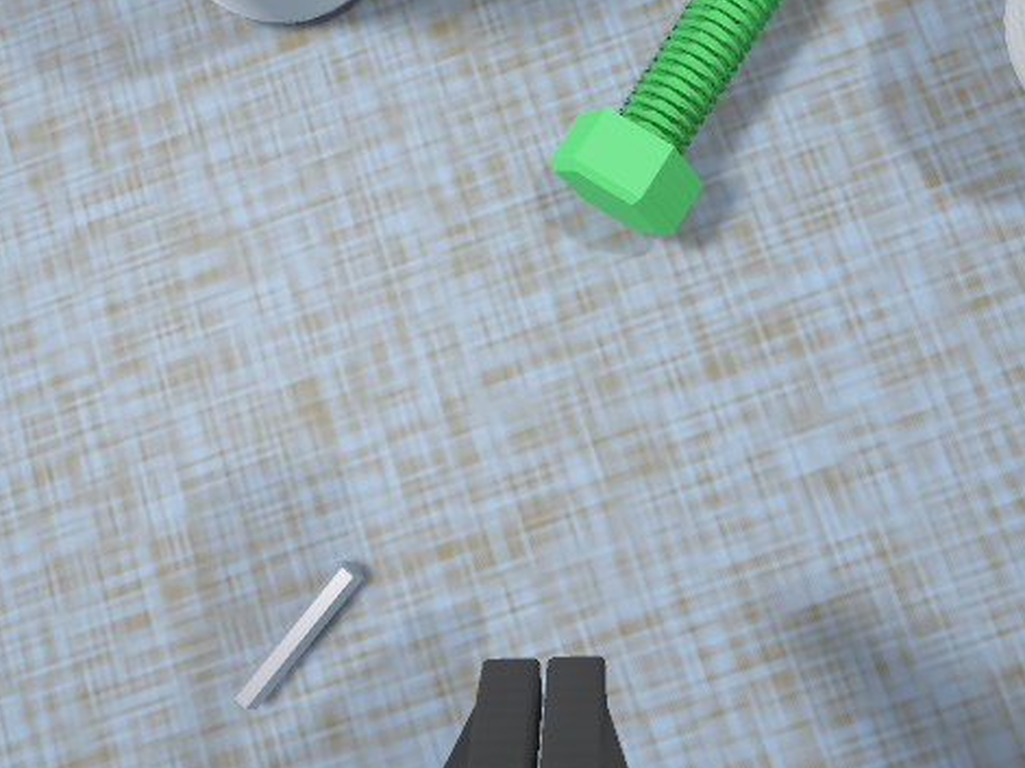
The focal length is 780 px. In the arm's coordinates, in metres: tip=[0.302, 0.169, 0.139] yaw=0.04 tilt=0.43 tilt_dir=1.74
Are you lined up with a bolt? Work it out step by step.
Bolt: pixel (695, 62)
Going straight down, the gripper lands at: (588, 563)
Gap right in the image ≈ 0.032 m
Gap up in the image ≈ 0.121 m
Image right, in the arm's axes = (cos(yaw), sin(yaw)) = (cos(0.04), sin(0.04)) = (0.999, 0.040)
Image up, in the arm's axes = (-sin(yaw), cos(yaw)) = (-0.040, 0.999)
Move = gap right × image right + gap up × image up = 0.032 × (0.999, 0.040) + 0.121 × (-0.040, 0.999) = (0.027, 0.122) m
New position = tip + move = (0.302, 0.169) + (0.027, 0.122) = (0.329, 0.291) m
Distance to move = √(0.027² + 0.122²) = 0.125 m
Lined up (within 0.02 m)? 0.125 ≥ 0.02, so no
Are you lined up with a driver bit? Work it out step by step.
Driver bit: pixel (299, 636)
Going straight down, the gripper lands at: (588, 563)
Gap right in the image ≈ -0.073 m
Gap up in the image ≈ -0.015 m
Image right, in the arm's axes = (cos(yaw), sin(yaw)) = (cos(0.04), sin(0.04)) = (0.999, 0.040)
Image up, in the arm's axes = (-sin(yaw), cos(yaw)) = (-0.040, 0.999)
Move = gap right × image right + gap up × image up = -0.073 × (0.999, 0.040) + (-0.015) × (-0.040, 0.999) = (-0.072, -0.018) m
New position = tip + move = (0.302, 0.169) + (-0.072, -0.018) = (0.230, 0.151) m
Distance to move = √((-0.072)² + (-0.018)²) = 0.074 m
Lined up (within 0.02 m)? 0.074 ≥ 0.02, so no
